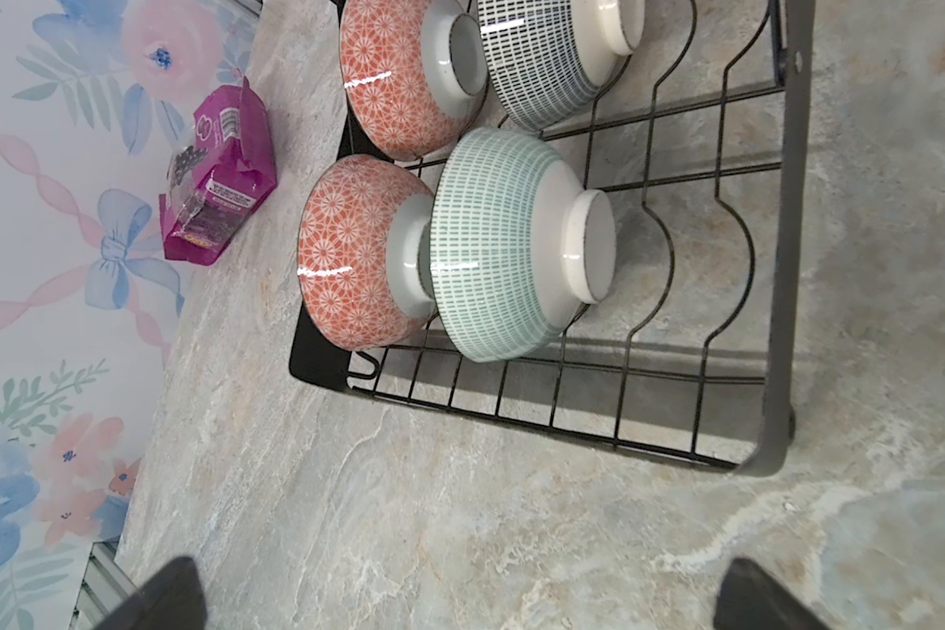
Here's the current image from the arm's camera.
(1) Looking at the image, how far left or right of the fingertips is the black dish rack located at (633, 391)? Tell me briefly.
Solution: It's 8.5cm right.
(2) Compute the distance along the gripper's forward axis from the finger tips to the bowl located at (411, 46). Tell me briefly.
Solution: Roughly 29.7cm ahead of the tips.
(3) Q: lateral offset of the bowl located at (411, 46) from the end effector's fingertips. Tell me briefly.
Solution: 3.7cm left, roughly.
(4) how far in front of the tool tip is the black dish rack located at (633, 391), along the approach
Tell me briefly.
Solution: 16.7cm in the pointing direction.
(5) Homework: given the wrist camera view, must the robot's hand move up or down to point directly at the bowl located at (411, 46)? Tell me briefly.
Solution: Looks like up.
